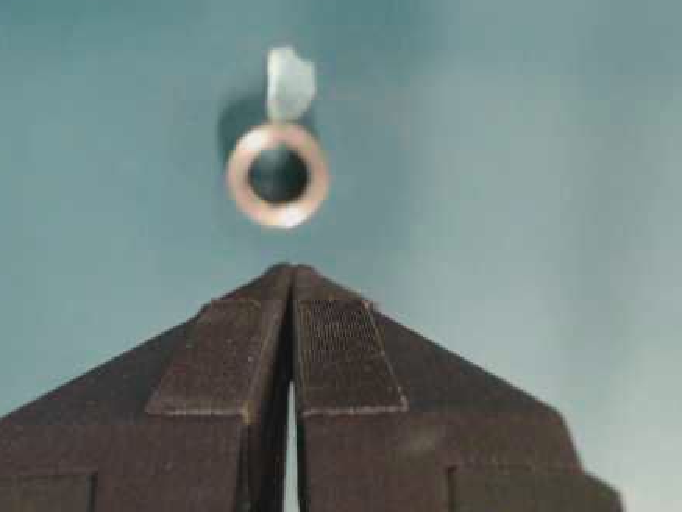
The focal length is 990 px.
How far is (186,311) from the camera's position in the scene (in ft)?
0.84

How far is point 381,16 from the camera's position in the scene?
0.24 m

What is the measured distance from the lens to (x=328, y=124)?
0.25 meters

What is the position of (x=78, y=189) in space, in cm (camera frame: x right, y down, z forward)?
(-6.6, -1.7, 24.9)

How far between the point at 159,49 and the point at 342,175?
0.06 m

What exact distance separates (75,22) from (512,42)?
0.11 metres

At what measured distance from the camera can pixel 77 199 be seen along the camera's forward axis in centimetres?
24.9

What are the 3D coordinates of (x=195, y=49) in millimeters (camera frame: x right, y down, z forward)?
(-36, -51, 243)

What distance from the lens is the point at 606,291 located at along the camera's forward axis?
0.866ft

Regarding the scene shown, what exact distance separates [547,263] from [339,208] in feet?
0.18

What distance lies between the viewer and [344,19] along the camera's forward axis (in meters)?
0.24

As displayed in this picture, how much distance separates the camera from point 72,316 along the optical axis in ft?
0.84

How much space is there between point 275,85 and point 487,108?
0.176ft

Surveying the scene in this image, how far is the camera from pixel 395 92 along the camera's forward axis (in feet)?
0.81

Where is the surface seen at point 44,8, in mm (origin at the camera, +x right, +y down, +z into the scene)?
(-72, -60, 239)

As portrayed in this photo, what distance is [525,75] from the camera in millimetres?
250

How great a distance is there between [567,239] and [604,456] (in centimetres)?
6.3

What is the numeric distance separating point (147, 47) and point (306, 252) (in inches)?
2.55
